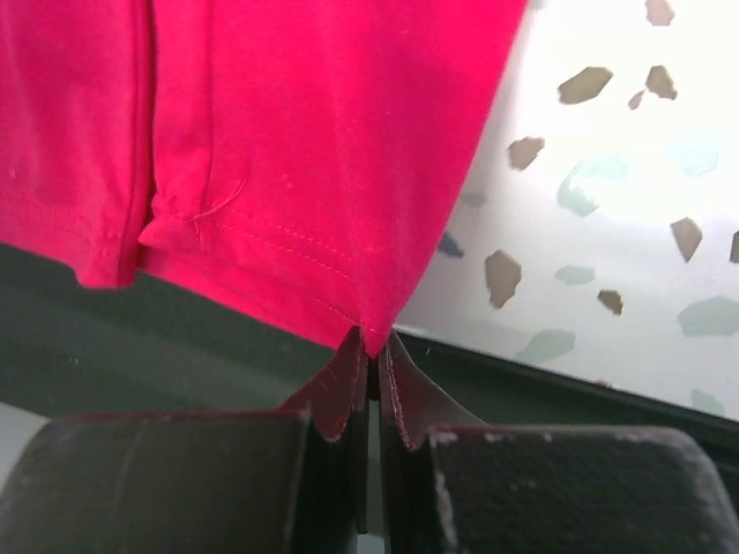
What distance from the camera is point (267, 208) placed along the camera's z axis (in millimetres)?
153

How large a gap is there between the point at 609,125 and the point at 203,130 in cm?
12.4

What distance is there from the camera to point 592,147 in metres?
0.129

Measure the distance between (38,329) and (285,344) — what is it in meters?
0.133

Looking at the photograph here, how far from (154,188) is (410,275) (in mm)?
97

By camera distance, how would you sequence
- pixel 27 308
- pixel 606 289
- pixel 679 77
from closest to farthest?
pixel 679 77
pixel 606 289
pixel 27 308

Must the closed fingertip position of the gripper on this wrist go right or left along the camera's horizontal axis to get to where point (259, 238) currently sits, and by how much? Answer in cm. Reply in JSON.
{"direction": "left", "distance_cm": 4.0}

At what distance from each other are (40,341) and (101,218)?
0.106 metres

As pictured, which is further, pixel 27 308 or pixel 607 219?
pixel 27 308

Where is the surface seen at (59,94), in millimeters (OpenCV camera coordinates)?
(-112, -67, 157)

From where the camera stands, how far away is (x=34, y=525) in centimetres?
2.9

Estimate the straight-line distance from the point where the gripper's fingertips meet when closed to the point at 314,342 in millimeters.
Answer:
40

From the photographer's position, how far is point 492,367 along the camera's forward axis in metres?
0.167

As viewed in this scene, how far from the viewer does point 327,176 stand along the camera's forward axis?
0.144 meters

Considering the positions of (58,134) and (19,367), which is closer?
(58,134)

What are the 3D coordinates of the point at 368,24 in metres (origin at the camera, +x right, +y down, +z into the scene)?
(-0.003, -0.069, 0.120)

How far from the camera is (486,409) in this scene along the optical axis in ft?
0.572

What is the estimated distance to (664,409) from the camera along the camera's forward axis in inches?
6.15

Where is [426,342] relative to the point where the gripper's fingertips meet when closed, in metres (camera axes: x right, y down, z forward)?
(0.019, 0.004, 0.021)

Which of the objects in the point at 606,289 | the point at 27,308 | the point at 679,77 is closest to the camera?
the point at 679,77

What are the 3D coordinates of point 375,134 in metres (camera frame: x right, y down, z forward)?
(-0.001, -0.042, 0.127)

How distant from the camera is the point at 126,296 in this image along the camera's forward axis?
0.196 meters

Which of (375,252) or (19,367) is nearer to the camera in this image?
(375,252)

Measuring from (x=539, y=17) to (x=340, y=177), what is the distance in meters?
0.070

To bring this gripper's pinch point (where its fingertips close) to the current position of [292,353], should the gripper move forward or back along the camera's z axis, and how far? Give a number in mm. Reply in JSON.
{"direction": "forward", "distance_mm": 36}

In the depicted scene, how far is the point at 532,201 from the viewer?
0.458 ft

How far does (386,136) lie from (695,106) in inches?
3.25
